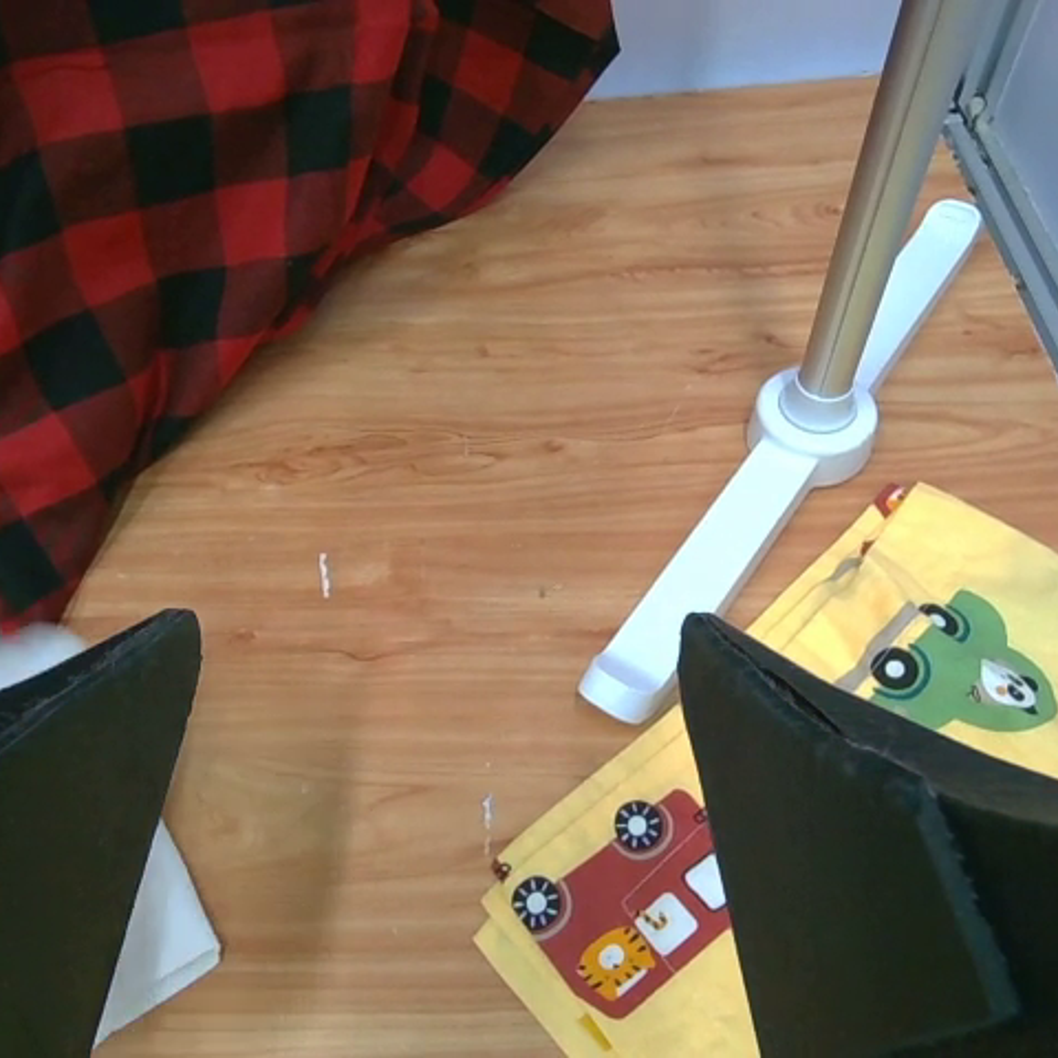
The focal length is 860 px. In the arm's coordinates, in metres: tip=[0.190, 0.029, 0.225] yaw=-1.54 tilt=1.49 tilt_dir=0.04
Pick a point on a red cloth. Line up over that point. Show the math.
Red cloth: pixel (54, 208)
Where the gripper would land: (523, 906)
Gap right in the picture: about -0.197 m
Gap up in the picture: about 0.273 m
Picture right, in the arm's axes = (cos(yaw), sin(yaw)) = (cos(-1.54), sin(-1.54)) = (0.031, -1.000)
Picture up, in the arm's axes = (-sin(yaw), cos(yaw)) = (1.000, 0.031)
Move = gap right * picture right + gap up * picture up = -0.197 * (0.031, -1.000) + 0.273 * (1.000, 0.031) = (0.267, 0.205) m
Goal = tip + move = (0.190, 0.029) + (0.267, 0.205) = (0.457, 0.234) m
Distance to move = sqrt(0.267^2 + 0.205^2) = 0.337 m
Lined up to begin with (within 0.02 m)? 0.337 >= 0.02, so no
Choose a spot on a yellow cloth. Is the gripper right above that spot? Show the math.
Yellow cloth: pixel (951, 622)
Where the gripper would land: (523, 906)
Gap right in the picture: about 0.183 m
Gap up in the picture: about 0.104 m
Picture right, in the arm's axes = (cos(yaw), sin(yaw)) = (cos(-1.54), sin(-1.54)) = (0.031, -1.000)
Picture up, in the arm's axes = (-sin(yaw), cos(yaw)) = (1.000, 0.031)
Move = gap right * picture right + gap up * picture up = 0.183 * (0.031, -1.000) + 0.104 * (1.000, 0.031) = (0.110, -0.180) m
Goal = tip + move = (0.190, 0.029) + (0.110, -0.180) = (0.300, -0.151) m
Distance to move = sqrt(0.110^2 + (-0.180)^2) = 0.211 m
Lined up (within 0.02 m)? 0.211 >= 0.02, so no
